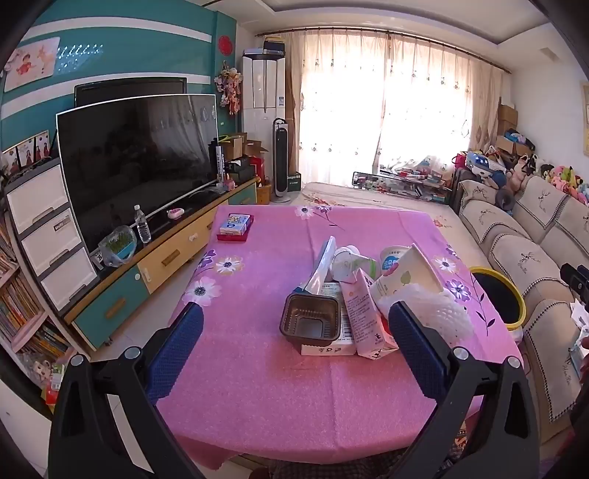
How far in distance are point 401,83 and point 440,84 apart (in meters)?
0.545

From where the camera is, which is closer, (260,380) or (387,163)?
(260,380)

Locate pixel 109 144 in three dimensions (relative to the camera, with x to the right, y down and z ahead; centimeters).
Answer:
(-108.7, -58.4, 91.8)

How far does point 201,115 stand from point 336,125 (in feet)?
5.627

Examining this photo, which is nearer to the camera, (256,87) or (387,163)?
(256,87)

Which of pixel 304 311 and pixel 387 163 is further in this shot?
pixel 387 163

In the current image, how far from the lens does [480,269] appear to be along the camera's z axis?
48.3 cm

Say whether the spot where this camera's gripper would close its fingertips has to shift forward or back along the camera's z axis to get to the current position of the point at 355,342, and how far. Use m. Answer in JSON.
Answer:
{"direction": "forward", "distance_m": 0.119}

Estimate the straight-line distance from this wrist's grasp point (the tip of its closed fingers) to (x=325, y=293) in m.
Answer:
0.211

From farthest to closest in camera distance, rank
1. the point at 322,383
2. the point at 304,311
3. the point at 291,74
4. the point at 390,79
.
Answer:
the point at 291,74 → the point at 390,79 → the point at 304,311 → the point at 322,383

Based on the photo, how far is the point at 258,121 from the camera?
233.5 cm

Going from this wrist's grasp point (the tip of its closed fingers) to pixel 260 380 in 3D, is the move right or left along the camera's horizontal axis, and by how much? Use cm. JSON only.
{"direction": "left", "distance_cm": 3.9}

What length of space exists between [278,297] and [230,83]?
2445mm

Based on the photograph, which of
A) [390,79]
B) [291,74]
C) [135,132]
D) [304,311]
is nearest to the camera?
[304,311]

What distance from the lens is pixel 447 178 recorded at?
2343mm

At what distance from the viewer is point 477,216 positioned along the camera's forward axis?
152.3 cm

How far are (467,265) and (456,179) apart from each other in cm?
144.9

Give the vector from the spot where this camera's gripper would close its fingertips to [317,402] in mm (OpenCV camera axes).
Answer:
(30, 151, 84)

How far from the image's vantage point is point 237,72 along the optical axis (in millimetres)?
2005

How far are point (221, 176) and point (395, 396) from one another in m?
2.058

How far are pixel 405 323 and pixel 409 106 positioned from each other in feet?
10.041

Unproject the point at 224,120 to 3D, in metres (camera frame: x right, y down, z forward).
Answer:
(-0.752, -1.353, 2.169)

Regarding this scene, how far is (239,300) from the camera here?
0.356 metres

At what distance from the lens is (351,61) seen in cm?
208.5

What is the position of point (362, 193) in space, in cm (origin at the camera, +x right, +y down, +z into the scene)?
(78.4, -54.3, 240.4)

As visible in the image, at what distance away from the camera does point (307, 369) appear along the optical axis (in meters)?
0.255

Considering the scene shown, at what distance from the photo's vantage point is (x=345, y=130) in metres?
2.601
